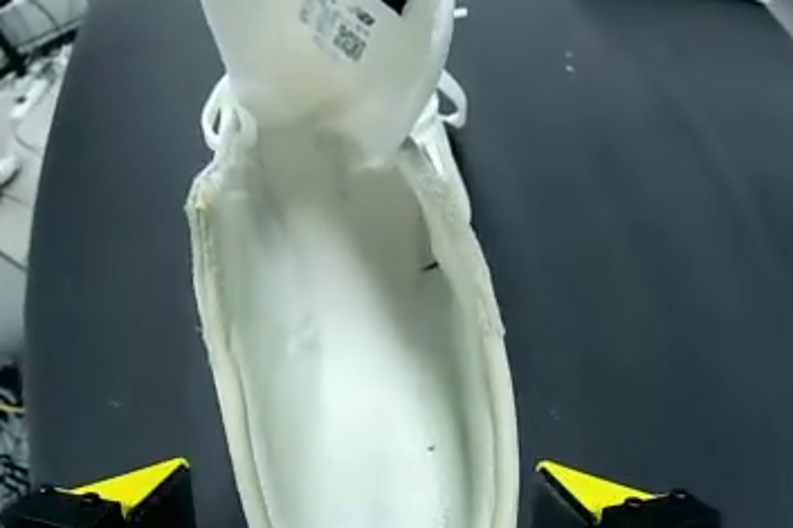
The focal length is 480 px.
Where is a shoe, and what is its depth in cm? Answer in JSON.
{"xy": [340, 266], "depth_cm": 20.2}
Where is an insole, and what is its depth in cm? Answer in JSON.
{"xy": [344, 324], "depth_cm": 19.7}
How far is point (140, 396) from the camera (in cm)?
20.3
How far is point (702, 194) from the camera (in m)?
0.23
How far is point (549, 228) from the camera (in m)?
0.22
